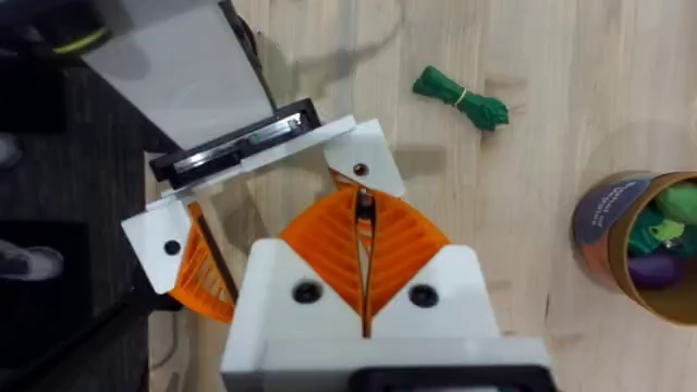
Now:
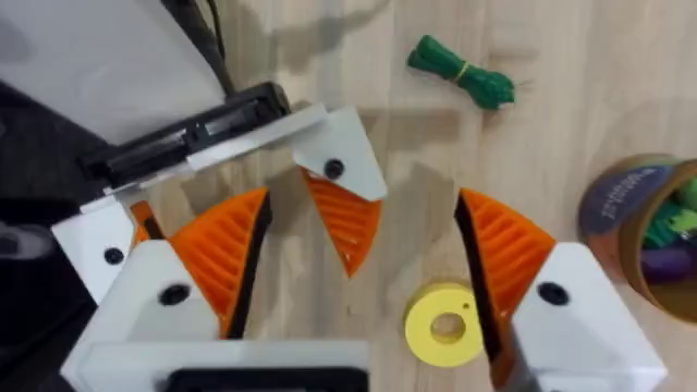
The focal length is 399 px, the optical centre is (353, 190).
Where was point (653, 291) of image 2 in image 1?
[644, 295]
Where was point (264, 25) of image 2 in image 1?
[287, 57]
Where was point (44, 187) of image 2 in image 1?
[55, 211]
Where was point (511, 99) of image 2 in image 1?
[506, 121]
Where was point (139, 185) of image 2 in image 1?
[192, 188]
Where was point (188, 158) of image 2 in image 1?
[242, 161]
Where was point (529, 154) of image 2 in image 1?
[524, 170]
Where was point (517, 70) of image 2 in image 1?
[510, 96]
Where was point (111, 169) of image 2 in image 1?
[176, 171]
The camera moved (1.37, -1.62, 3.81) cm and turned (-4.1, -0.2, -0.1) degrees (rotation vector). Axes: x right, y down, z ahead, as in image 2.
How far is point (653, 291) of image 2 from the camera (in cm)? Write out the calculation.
Match in image 1: (644, 295)
Lens distortion: small
Without the rotation = (644, 295) rotated by (4.1, 0.2, 0.1) degrees = (641, 266)
Disparity in y = 266 - 291 = -25 px
Pixels from centre = 266 - 190 = 76 px
Depth = (focal length · move down - pixels from centre · move ahead) / disparity = (399 · (-1.62) - 76 · 3.81) / (-25) = (-646.38 - 289.56) / (-25) = -935.94 / (-25) = 37.4 cm
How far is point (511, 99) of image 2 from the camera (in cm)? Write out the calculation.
Match in image 1: (506, 121)
Lens distortion: small
Without the rotation = (506, 121) rotated by (4.1, 0.2, 0.1) degrees = (510, 91)
Disparity in y = 91 - 99 = -8 px, too small to triangulate
Depth ≈ 35.8 cm
